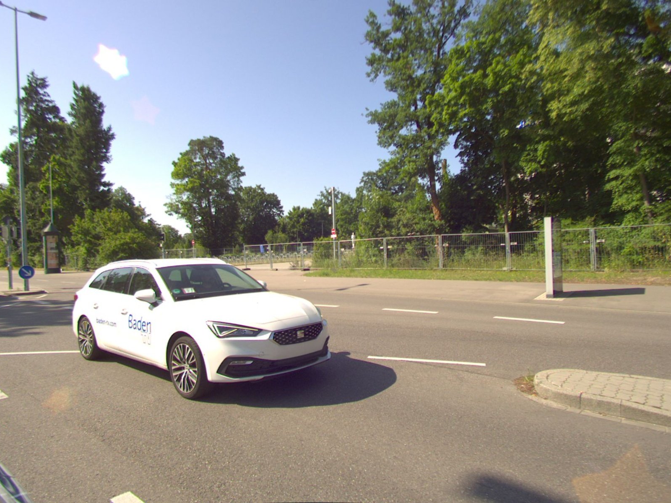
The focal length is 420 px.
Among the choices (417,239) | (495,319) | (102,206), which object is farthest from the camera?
(102,206)

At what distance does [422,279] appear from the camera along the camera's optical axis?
20.1 m

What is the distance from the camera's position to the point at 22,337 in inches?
304

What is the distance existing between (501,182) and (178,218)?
65137mm

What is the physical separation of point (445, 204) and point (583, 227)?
29.6 ft

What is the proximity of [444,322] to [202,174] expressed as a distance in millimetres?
66334

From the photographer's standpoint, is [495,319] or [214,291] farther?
[495,319]

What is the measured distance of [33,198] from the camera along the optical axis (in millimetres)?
60721

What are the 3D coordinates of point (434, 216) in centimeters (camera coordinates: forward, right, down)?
(2560, 598, -205)

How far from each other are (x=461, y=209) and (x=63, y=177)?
185 ft

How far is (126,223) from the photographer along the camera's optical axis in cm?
4655

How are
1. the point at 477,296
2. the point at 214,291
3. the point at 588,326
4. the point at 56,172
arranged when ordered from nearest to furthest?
the point at 214,291, the point at 588,326, the point at 477,296, the point at 56,172

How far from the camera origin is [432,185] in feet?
84.6

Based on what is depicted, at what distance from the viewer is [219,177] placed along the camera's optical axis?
7676cm

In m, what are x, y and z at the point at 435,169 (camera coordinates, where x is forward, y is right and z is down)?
(26.32, 6.20, -4.94)

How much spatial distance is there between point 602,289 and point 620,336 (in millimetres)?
7751

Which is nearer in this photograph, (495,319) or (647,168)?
(495,319)

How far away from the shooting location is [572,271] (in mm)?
18422

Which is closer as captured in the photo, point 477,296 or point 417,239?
point 477,296

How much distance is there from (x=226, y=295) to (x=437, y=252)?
2153 cm

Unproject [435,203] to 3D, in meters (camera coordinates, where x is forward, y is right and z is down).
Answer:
(25.62, 6.01, -2.84)

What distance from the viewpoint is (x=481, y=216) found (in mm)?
26090

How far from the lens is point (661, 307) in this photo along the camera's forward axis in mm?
11057
